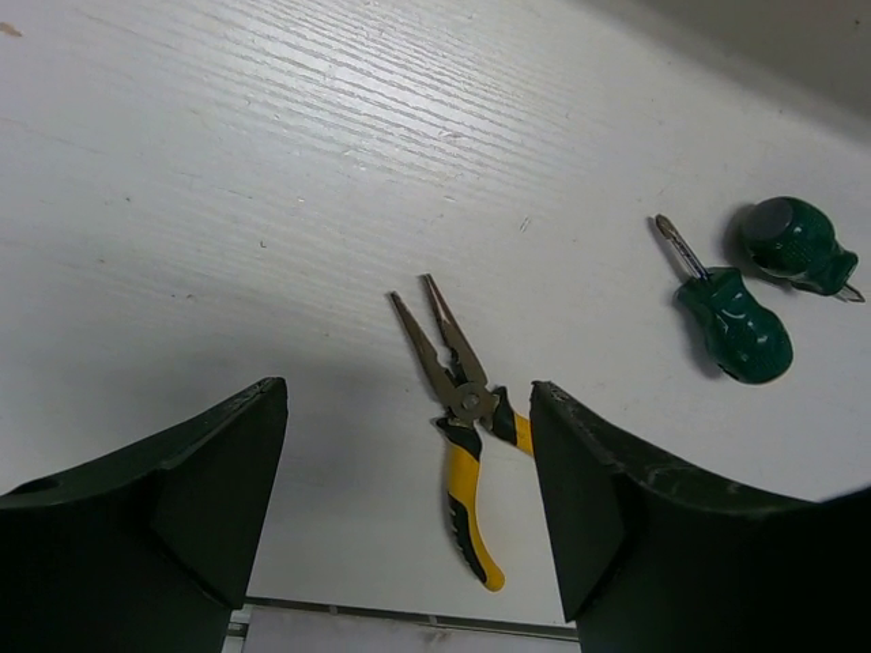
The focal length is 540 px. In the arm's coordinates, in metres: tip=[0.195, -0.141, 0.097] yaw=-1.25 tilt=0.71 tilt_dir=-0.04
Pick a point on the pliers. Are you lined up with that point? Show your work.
Pliers: pixel (464, 395)
Spot straight below the gripper: (356, 327)
Gap right in the picture ≈ 0.046 m
Gap up in the picture ≈ -0.031 m
Picture right, in the arm's axes = (cos(yaw), sin(yaw)) = (cos(-1.25), sin(-1.25)) = (0.315, -0.949)
Picture up, in the arm's axes = (-sin(yaw), cos(yaw)) = (0.949, 0.315)
Move = gap right × picture right + gap up × picture up = 0.046 × (0.315, -0.949) + (-0.031) × (0.949, 0.315) = (-0.015, -0.053) m
New position = tip + move = (0.195, -0.141) + (-0.015, -0.053) = (0.180, -0.194) m
Length of the move = √((-0.015)² + (-0.053)²) = 0.055 m
Lined up (within 0.02 m)? 0.055 ≥ 0.02, so no
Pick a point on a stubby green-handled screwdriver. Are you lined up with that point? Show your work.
Stubby green-handled screwdriver: pixel (749, 343)
Spot straight below the gripper: (356, 327)
Gap right in the picture ≈ 0.178 m
Gap up in the picture ≈ -0.012 m
Picture right, in the arm's axes = (cos(yaw), sin(yaw)) = (cos(-1.25), sin(-1.25)) = (0.315, -0.949)
Picture up, in the arm's axes = (-sin(yaw), cos(yaw)) = (0.949, 0.315)
Move = gap right × picture right + gap up × picture up = 0.178 × (0.315, -0.949) + (-0.012) × (0.949, 0.315) = (0.045, -0.173) m
New position = tip + move = (0.195, -0.141) + (0.045, -0.173) = (0.240, -0.314) m
Length of the move = √(0.045² + (-0.173)²) = 0.179 m
Lined up (within 0.02 m)? 0.179 ≥ 0.02, so no
